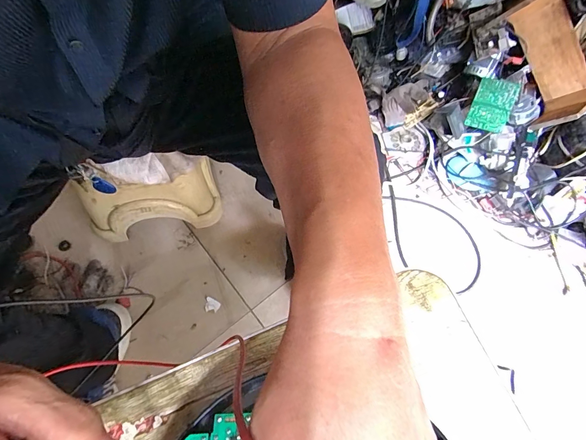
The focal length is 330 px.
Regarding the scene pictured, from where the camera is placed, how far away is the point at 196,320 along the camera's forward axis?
74.9 centimetres

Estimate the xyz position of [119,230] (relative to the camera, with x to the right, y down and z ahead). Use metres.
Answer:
(-0.384, 0.025, 0.771)

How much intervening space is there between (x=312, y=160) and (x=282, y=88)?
7.8 cm

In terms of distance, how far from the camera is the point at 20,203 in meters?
0.398

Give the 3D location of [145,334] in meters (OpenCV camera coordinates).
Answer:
(-0.308, 0.241, 0.723)

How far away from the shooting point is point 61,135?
42.7cm

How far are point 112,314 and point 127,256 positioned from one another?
0.154m

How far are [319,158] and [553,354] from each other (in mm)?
986

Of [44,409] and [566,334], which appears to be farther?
[566,334]

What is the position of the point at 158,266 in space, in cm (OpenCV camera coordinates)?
(-31.2, 11.0, 80.3)

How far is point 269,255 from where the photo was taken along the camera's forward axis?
0.806 metres

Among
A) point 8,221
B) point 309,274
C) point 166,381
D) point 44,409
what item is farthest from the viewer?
point 8,221

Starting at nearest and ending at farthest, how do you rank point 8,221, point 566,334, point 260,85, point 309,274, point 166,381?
point 309,274 < point 260,85 < point 166,381 < point 8,221 < point 566,334

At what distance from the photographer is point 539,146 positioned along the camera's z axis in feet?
2.841

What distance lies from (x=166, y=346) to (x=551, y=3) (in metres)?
1.145

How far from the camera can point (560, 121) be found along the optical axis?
0.748 m

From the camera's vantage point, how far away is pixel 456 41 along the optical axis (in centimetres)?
89.1

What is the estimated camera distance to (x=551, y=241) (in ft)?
2.670

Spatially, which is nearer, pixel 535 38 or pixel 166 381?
pixel 166 381

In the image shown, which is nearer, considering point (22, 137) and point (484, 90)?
point (22, 137)

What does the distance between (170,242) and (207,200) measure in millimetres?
142

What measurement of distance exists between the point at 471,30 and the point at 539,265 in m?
0.641

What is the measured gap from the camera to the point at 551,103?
846 millimetres
